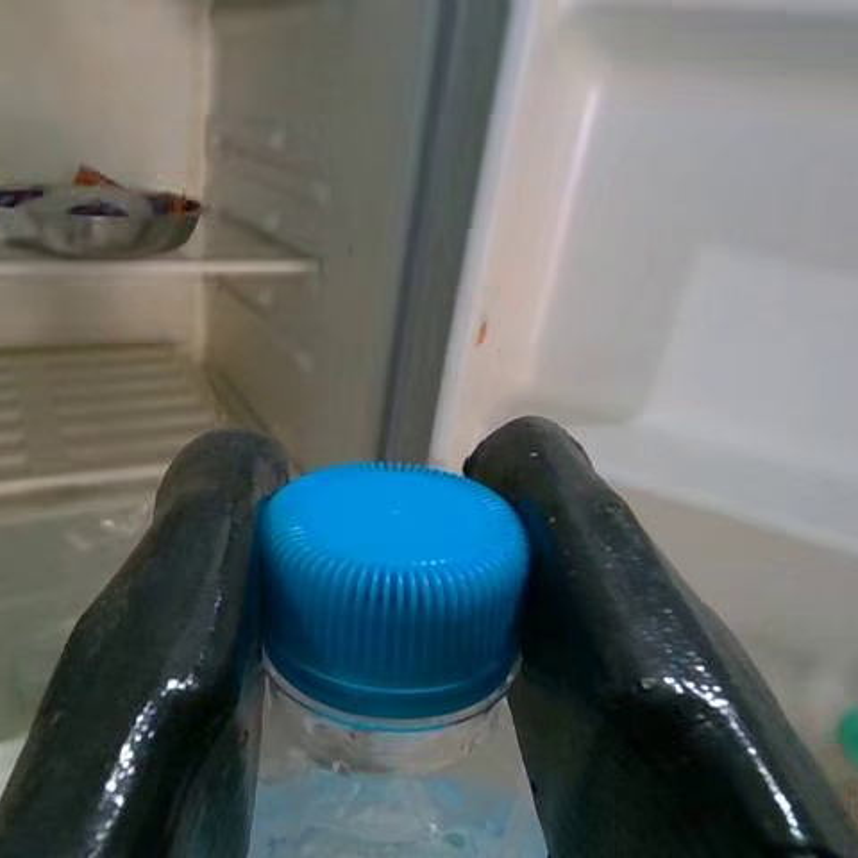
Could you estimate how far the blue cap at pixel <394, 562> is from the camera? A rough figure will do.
0.07 m
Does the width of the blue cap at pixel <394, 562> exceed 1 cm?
yes
